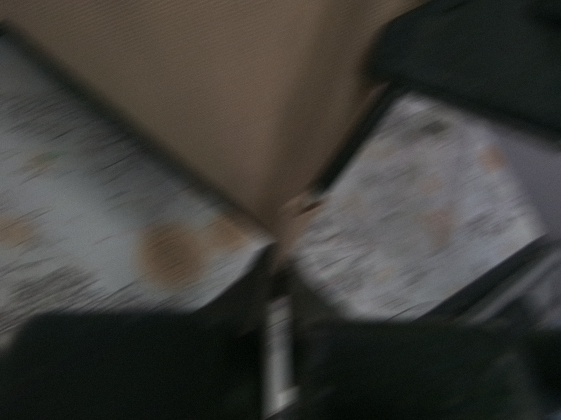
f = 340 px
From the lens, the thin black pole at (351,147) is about 10.5 centimeters away.
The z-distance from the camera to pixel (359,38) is 9.5 centimeters.
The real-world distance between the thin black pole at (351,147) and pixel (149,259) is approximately 14.2 centimeters.
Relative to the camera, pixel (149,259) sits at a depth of 19.7 centimeters.
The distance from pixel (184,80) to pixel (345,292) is 19.4 centimeters.
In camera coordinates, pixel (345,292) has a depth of 25.9 centimeters.
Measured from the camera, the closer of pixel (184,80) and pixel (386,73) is pixel (386,73).
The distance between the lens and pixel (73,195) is 18.8 centimeters.
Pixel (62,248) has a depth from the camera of 17.7 centimeters.
